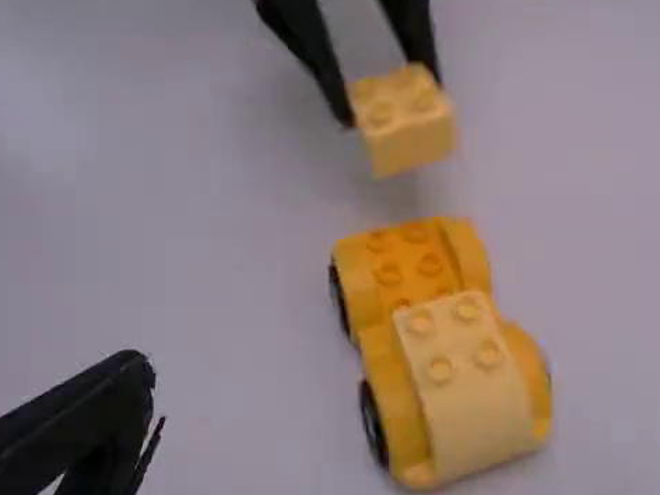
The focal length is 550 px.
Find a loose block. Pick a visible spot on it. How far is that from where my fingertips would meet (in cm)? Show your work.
Where the fingertips would meet: pixel (416, 379), depth ≈ 9.5 cm
Loose block: pixel (407, 126), depth ≈ 18.8 cm
Ahead = object depth - fingertip depth = 18.8 - 9.5 = 9.3 cm
Right of the fingertips ≈ -0.3 cm
Down from the fingertips ≈ -5.3 cm
Total distance = sqrt(ahead^2 + right^2 + down^2) = sqrt(9.3^2 + (-0.3)^2 + (-5.3)^2) = 10.7 cm
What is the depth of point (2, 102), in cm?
29.4
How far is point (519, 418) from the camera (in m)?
0.163
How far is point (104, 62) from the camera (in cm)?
32.2
